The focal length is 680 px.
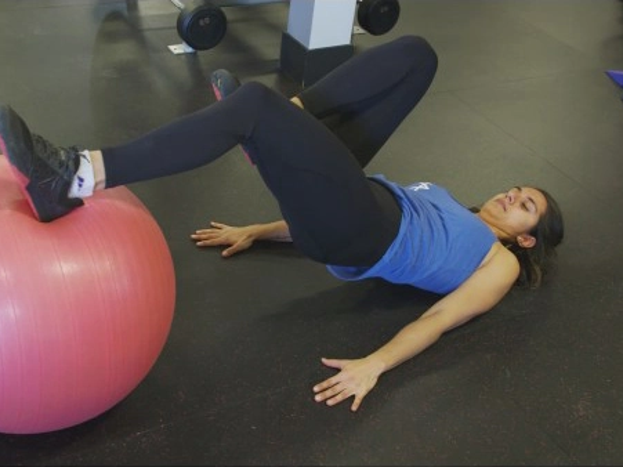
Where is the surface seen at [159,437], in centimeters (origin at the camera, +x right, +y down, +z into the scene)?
(-32, 43, 142)

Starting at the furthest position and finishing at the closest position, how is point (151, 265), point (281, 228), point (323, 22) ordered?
1. point (323, 22)
2. point (281, 228)
3. point (151, 265)

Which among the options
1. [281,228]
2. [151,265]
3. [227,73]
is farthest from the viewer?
[281,228]

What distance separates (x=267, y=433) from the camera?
1.47m

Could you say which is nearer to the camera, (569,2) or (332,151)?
(332,151)

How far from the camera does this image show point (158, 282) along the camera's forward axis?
4.15ft

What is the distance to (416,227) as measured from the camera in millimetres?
1662

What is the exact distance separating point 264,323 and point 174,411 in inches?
14.0

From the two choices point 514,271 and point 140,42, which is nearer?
point 514,271

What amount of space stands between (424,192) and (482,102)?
1.37 metres

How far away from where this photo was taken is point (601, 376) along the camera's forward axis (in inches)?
68.7

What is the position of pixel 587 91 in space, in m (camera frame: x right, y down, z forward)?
(1.33, -0.68, 3.29)

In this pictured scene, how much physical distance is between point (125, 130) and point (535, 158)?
1.57m

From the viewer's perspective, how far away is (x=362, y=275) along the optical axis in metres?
1.66

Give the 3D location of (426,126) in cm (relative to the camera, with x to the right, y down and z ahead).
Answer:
(47, -44, 278)

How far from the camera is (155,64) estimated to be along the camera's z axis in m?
2.99

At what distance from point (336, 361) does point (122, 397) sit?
518 millimetres

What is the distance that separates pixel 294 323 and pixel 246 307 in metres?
0.14

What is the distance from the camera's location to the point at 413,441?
1.51m

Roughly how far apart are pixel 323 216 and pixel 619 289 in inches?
42.9

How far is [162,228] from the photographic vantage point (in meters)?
2.01

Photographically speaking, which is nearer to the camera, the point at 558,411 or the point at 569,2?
the point at 558,411

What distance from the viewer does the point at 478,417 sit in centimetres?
159
